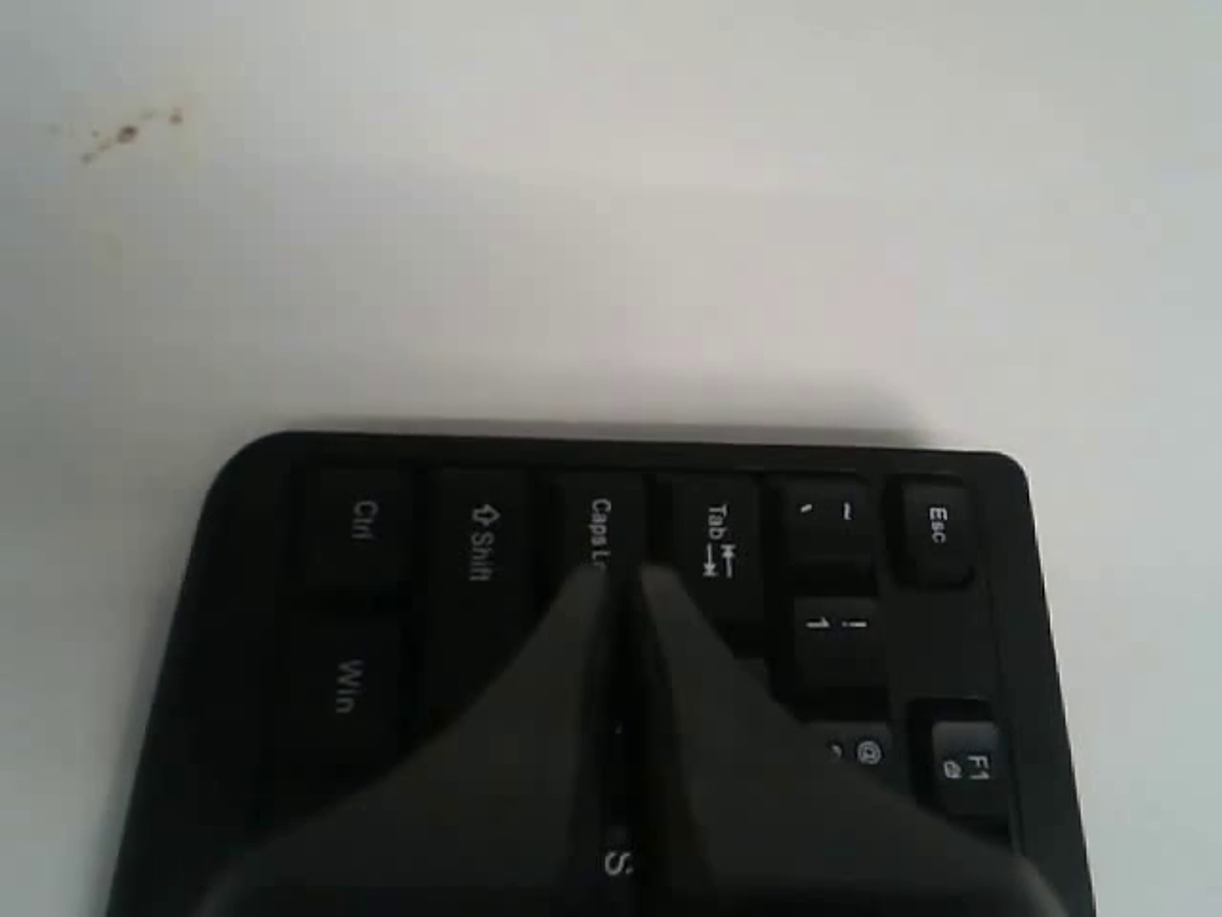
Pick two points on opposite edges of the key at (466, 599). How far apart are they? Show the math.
Actual size ~ 1.6 cm
Endpoints: (428, 598), (531, 603)
Apparent size = sqrt((531 - 428)**2 + (603 - 598)**2) = 103 px
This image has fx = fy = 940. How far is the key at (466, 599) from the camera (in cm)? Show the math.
Distance from the camera = focal length * actual size / apparent size = 940 * 1.6 / 103 = 14.6 cm
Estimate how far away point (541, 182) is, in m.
0.19
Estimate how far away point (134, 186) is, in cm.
18.1
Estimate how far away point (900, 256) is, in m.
0.20
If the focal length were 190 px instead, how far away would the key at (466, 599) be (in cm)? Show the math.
Distance from the camera = focal length * actual size / apparent size = 190 * 1.6 / 103 = 3.0 cm
